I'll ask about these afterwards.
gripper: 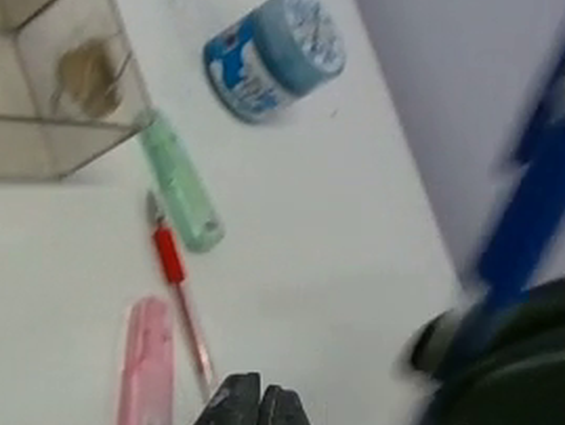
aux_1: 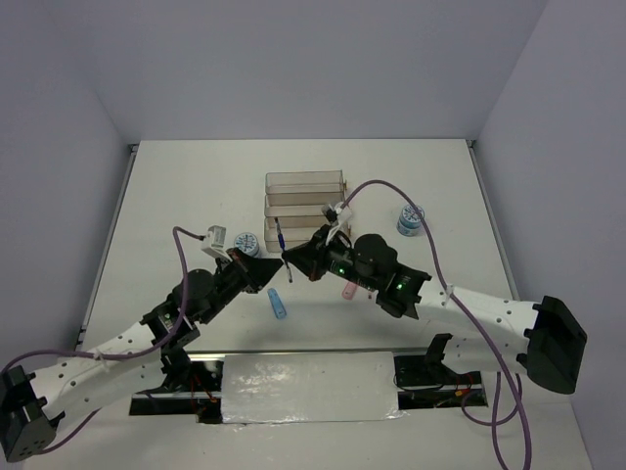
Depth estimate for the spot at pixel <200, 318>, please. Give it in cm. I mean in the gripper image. approx. 45.4 centimetres
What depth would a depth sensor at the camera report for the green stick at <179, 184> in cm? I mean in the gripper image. approx. 46.6 centimetres
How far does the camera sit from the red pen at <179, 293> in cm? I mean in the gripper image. approx. 44.4 centimetres
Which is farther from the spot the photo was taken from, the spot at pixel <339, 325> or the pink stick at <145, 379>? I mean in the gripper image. the spot at pixel <339, 325>
